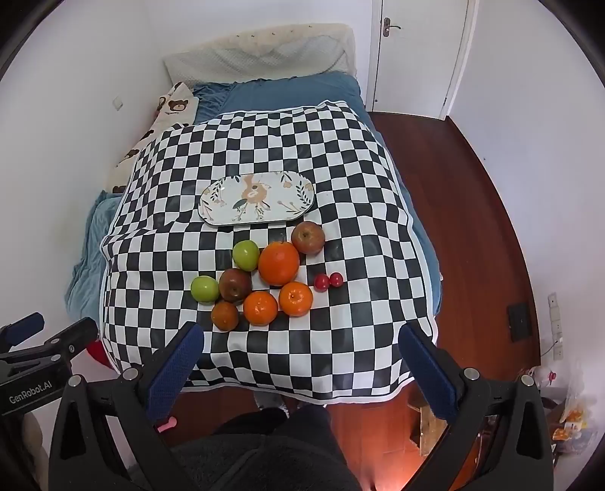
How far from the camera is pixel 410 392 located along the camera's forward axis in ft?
3.061

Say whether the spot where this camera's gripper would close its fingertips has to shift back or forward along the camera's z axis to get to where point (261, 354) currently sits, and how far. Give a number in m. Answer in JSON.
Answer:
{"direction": "forward", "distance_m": 0.258}

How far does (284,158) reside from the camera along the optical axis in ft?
1.897

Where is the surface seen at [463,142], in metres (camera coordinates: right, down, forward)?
(1.605, -1.117, 1.680)

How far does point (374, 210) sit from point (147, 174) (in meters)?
0.652

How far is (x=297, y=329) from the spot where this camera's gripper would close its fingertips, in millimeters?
293

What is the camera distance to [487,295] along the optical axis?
1.098m

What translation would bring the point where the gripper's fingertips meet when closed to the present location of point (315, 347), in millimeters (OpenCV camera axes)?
(26, 124, 260)

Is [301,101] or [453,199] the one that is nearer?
[301,101]

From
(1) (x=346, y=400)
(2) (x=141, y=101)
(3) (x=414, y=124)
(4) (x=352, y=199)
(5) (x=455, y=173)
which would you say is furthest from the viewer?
(3) (x=414, y=124)

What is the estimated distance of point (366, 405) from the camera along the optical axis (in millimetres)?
945

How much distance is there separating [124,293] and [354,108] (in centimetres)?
146.6

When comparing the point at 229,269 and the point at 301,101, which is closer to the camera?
the point at 229,269

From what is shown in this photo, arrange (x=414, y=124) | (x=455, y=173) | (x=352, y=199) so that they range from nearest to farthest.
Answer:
(x=352, y=199) < (x=455, y=173) < (x=414, y=124)

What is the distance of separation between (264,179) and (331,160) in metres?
0.179

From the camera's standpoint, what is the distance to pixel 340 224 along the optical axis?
46.8 cm

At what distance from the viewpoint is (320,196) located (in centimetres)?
51.9

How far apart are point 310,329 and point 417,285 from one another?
24.7 centimetres

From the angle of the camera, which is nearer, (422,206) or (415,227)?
(415,227)

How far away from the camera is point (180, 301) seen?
43.5 cm

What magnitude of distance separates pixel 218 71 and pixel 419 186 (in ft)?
6.042

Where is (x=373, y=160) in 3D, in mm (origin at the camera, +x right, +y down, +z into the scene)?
(188, -246, 546)

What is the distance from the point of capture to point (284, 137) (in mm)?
590

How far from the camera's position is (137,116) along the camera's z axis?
112.5 cm

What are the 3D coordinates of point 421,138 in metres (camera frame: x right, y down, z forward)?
(1.093, -1.063, 1.702)

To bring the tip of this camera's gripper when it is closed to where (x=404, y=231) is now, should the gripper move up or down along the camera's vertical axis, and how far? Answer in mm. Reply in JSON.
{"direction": "up", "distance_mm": 94}

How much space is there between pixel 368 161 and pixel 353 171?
5.5 cm
